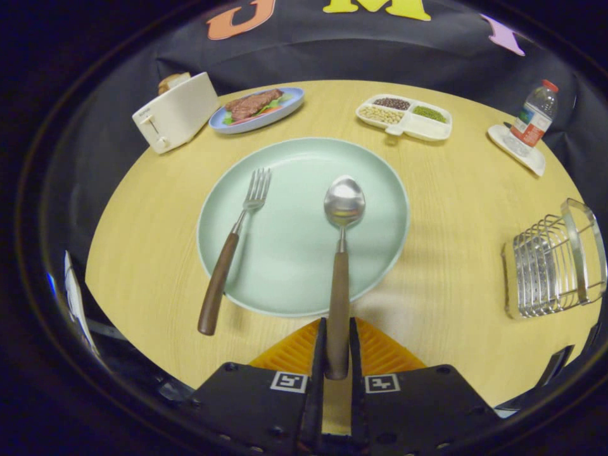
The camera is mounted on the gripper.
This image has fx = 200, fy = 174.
Could you estimate how far pixel (519, 207) is from the camera? (in inches) Round it. Number only.
6
How far away from the viewer does pixel (329, 104) sit? (in inches) Round it. Number only.
14
Please tell me the depth of pixel (263, 222) as seen from the camera. (in inches) Round it. Number only.
8
Where along the depth axis is pixel (209, 254), counting from the camera? (in inches) Round it. Number only.
7
